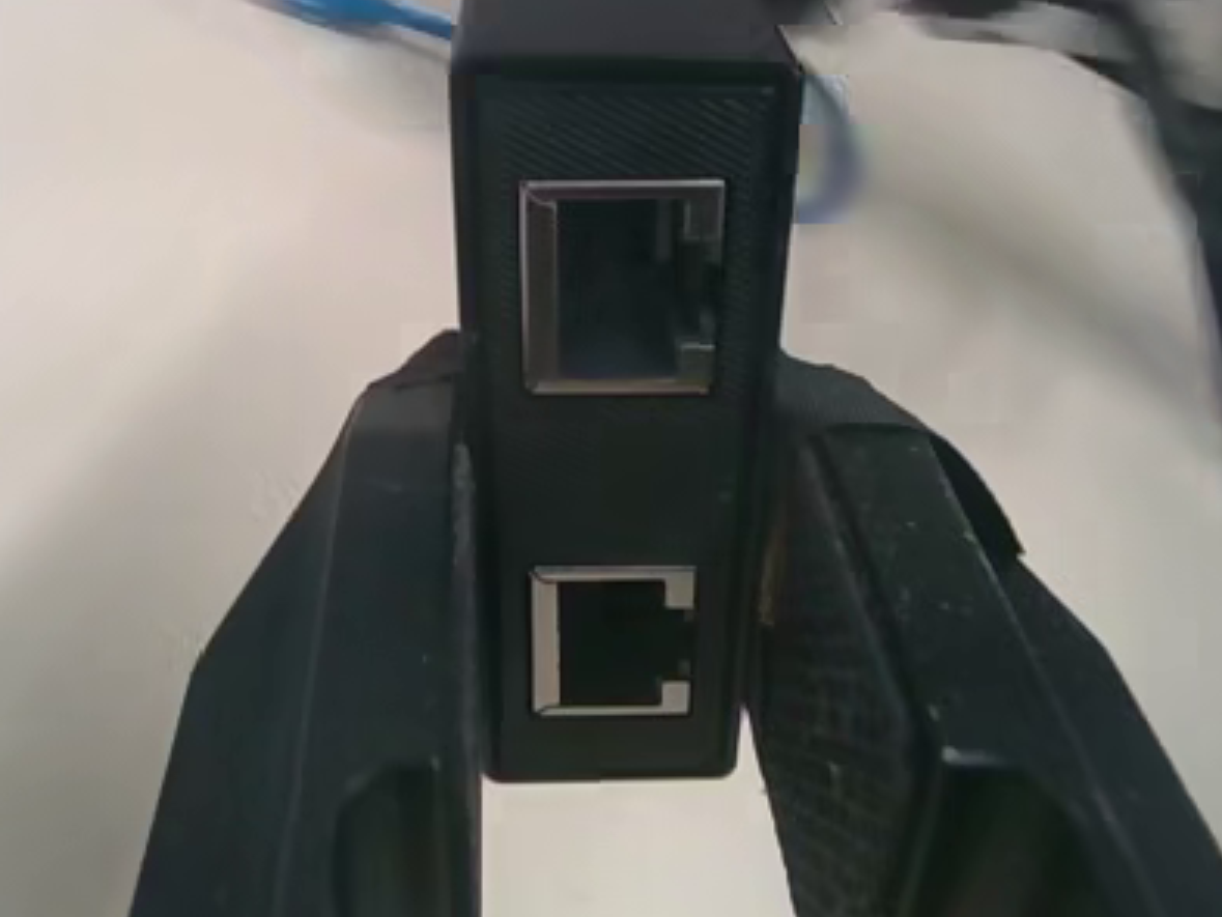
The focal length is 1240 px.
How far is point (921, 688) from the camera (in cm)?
6.1
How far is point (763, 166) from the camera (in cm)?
7.4
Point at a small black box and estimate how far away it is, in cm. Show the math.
Location: (629, 79)
Edges: (464, 332), (778, 332)
Span in pixels = 778 - 464 = 314 px
Real span ≈ 2.0 cm
Depth = focal length × real span / span in pixels = 1240 × 2.0 / 314 = 7.9 cm
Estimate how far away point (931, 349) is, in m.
0.375
